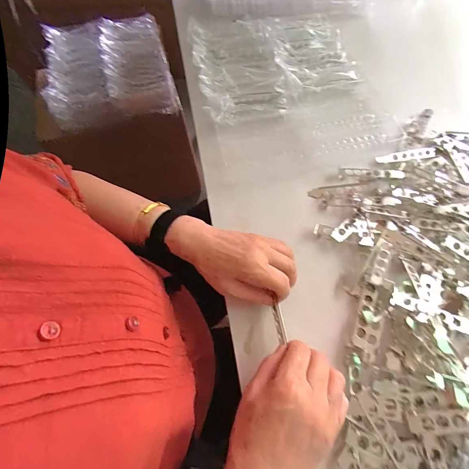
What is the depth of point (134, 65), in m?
0.91
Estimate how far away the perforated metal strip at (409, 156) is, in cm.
54.4
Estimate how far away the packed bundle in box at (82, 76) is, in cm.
88.2
